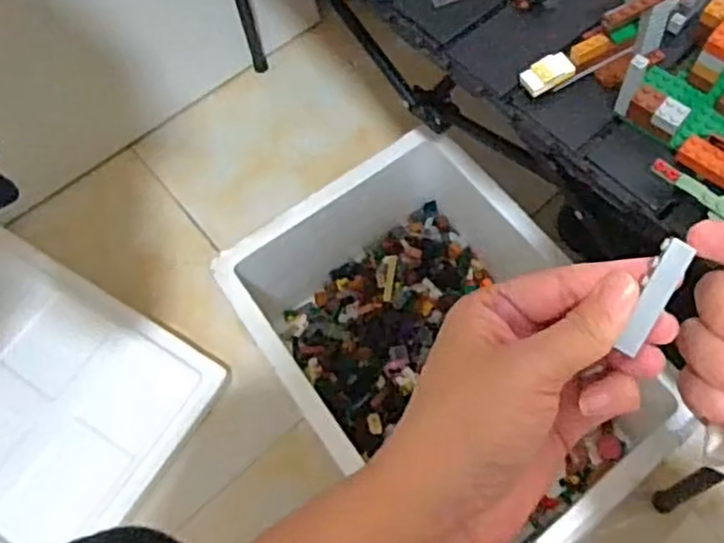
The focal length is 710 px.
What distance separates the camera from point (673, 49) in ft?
1.471

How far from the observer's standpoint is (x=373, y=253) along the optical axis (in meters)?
0.880

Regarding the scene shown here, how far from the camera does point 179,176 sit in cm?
102.4

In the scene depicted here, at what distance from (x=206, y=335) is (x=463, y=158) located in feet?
1.383

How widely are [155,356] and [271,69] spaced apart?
462mm

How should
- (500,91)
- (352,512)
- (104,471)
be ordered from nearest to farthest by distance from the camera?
(352,512) < (500,91) < (104,471)

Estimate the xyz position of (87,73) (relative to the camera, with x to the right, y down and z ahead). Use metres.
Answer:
(-0.372, -0.275, 0.983)

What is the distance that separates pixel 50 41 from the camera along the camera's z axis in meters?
0.935

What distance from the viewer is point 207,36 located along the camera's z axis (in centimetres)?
102.7

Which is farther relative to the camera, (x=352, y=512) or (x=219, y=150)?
(x=219, y=150)

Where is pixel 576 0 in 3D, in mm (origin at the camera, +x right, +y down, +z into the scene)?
(152, -192, 469)

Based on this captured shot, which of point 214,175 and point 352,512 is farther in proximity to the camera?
point 214,175

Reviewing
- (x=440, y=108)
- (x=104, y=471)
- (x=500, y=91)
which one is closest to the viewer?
(x=500, y=91)

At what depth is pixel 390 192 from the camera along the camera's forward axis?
2.913 ft

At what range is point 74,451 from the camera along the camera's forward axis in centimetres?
85.3

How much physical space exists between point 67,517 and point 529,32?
2.267 feet

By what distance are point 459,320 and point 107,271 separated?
761mm

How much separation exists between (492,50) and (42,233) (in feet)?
2.445

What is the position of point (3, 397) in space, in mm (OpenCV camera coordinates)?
(-400, 135, 875)

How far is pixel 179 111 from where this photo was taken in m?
1.077

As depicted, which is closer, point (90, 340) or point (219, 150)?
point (90, 340)

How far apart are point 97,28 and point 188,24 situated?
0.393 feet

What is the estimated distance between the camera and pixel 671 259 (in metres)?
0.264
